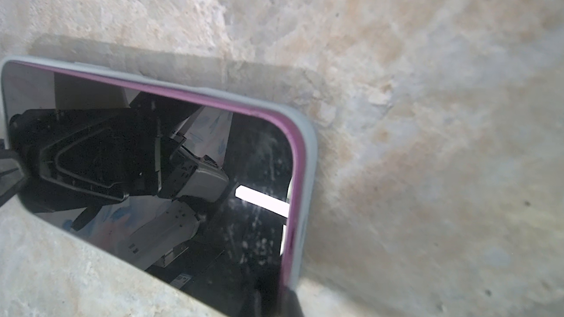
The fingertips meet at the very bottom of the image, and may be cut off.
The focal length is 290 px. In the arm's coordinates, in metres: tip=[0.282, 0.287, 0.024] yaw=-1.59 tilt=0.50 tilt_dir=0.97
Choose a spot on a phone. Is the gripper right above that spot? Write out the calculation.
Phone: at (173, 171)
Going straight down, the gripper lands at: (285, 273)
Gap right in the image: about -0.042 m
Gap up in the image: about 0.035 m
Image right, in the arm's axes = (cos(yaw), sin(yaw)) = (cos(-1.59), sin(-1.59)) = (-0.019, -1.000)
Image up, in the arm's axes = (-sin(yaw), cos(yaw)) = (1.000, -0.019)
Move = gap right * image right + gap up * image up = -0.042 * (-0.019, -1.000) + 0.035 * (1.000, -0.019) = (0.036, 0.041) m
New position = tip + move = (0.282, 0.287) + (0.036, 0.041) = (0.318, 0.328) m
Length of the move = sqrt(0.036^2 + 0.041^2) = 0.055 m
Lined up (within 0.02 m)? 0.055 >= 0.02, so no
